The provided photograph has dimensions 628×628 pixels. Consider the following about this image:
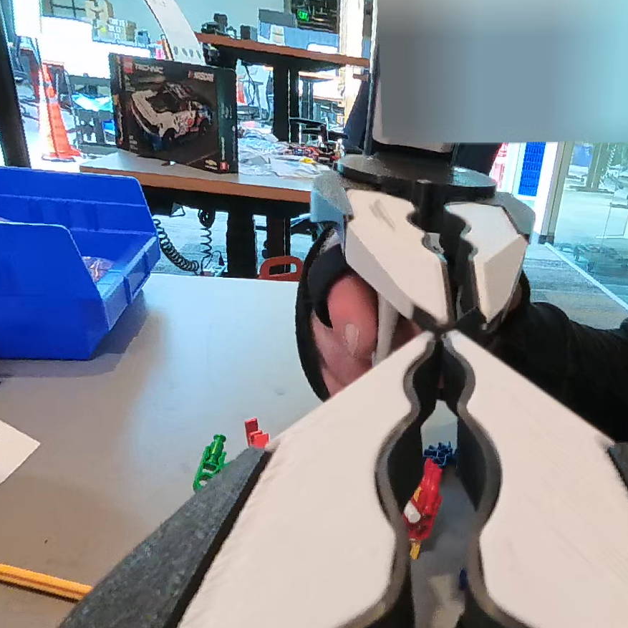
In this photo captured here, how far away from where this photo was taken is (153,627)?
0.069m

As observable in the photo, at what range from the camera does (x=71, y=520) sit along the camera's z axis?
1.023 ft

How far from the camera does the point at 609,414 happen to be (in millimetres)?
367

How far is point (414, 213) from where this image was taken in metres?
0.220

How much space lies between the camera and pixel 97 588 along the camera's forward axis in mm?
76

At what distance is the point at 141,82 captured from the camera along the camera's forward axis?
1892mm

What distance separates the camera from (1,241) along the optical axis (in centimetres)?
44.3

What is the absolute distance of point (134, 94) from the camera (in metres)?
1.917
